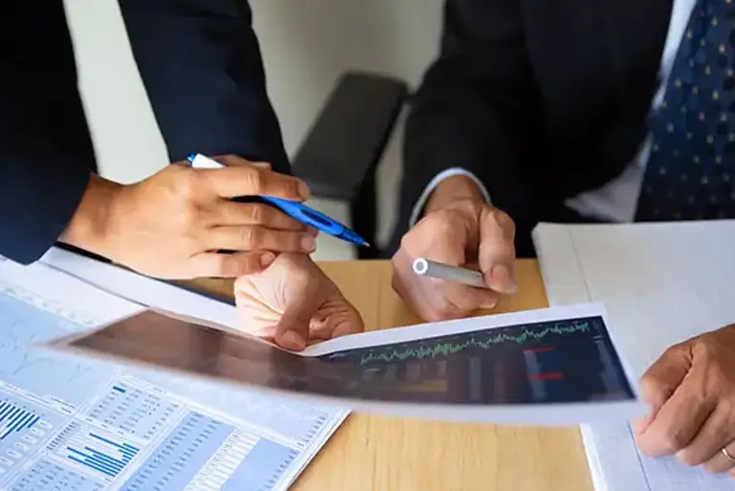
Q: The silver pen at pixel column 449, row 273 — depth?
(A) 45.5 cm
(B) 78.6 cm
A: (B) 78.6 cm
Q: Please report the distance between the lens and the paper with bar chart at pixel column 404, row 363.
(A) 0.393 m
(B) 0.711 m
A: (B) 0.711 m
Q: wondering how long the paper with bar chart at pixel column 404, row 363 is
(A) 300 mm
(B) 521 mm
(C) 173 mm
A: (A) 300 mm
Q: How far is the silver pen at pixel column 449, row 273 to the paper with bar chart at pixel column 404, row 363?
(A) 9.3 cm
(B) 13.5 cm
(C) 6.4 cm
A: (A) 9.3 cm
